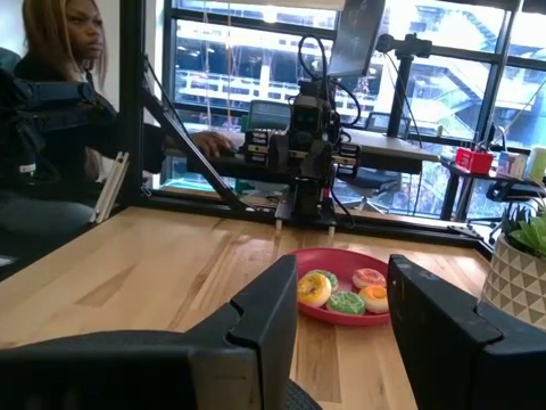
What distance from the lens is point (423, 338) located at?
0.246ft

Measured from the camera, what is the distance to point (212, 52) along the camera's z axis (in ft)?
10.885

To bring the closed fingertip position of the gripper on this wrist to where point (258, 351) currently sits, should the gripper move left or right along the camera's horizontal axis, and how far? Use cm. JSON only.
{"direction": "left", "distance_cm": 2.4}

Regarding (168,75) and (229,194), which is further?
(168,75)

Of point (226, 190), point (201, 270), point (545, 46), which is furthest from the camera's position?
point (545, 46)

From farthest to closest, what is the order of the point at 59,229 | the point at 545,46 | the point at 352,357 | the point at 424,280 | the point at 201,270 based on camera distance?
the point at 545,46
the point at 59,229
the point at 201,270
the point at 352,357
the point at 424,280

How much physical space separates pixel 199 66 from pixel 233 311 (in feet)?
11.720

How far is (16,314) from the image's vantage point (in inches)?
16.41

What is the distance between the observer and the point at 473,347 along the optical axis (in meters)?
0.056

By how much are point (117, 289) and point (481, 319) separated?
19.03 inches

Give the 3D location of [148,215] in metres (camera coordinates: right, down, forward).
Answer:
(-0.239, 0.021, 0.743)

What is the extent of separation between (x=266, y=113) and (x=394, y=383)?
2727 mm

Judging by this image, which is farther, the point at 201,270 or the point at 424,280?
the point at 201,270

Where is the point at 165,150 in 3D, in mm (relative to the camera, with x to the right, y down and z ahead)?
(-217, -111, 780)

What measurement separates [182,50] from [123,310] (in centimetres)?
330.8

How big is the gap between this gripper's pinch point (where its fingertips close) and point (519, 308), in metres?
0.383

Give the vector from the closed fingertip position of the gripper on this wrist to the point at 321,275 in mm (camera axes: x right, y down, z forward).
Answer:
(42, 73, 371)

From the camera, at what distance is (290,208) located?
784mm

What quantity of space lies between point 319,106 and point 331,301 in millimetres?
293

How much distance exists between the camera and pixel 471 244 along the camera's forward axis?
738 millimetres

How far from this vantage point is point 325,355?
1.275 ft

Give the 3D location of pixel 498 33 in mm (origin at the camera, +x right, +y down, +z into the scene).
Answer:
(1975, -1503, 3021)

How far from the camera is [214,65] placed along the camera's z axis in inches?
131.60

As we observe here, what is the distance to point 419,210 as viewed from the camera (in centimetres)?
320.1

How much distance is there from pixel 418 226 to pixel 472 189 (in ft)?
7.802

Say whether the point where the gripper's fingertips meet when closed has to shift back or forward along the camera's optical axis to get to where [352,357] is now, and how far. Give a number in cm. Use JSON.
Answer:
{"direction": "forward", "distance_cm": 28.2}
